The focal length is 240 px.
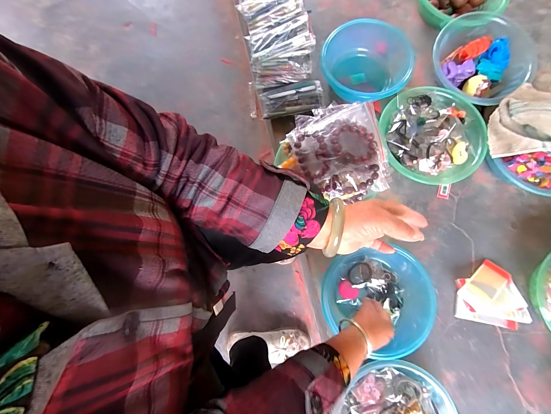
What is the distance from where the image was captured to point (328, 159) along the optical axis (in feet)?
1.481

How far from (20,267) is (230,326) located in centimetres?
70.1

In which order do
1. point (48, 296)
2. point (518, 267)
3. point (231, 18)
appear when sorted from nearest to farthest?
point (48, 296), point (518, 267), point (231, 18)

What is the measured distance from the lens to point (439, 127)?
0.561 meters

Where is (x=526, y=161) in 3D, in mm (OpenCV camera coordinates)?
(546, -98, 531)

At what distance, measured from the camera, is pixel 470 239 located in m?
0.576

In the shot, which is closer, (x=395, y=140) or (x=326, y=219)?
(x=326, y=219)

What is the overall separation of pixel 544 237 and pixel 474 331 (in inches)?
11.04

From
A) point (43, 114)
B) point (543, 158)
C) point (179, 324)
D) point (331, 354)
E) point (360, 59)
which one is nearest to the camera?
point (43, 114)

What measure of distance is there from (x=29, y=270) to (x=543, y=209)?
90.6cm

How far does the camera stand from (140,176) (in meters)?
0.240

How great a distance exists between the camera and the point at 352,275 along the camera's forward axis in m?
0.569

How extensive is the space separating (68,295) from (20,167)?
0.273 feet

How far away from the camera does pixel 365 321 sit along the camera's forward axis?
40.0 centimetres

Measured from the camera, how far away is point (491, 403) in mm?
527

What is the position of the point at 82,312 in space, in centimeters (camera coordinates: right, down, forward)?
(-12.0, 6.5, 15.2)

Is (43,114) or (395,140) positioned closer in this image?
(43,114)

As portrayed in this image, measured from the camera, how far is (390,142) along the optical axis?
570mm

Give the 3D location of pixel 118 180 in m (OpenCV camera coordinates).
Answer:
(-0.132, -0.022, 0.205)

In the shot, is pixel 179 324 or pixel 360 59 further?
pixel 360 59

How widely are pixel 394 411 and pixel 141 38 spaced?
140.7 cm

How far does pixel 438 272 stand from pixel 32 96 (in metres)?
0.723

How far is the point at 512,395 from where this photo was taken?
0.528 metres
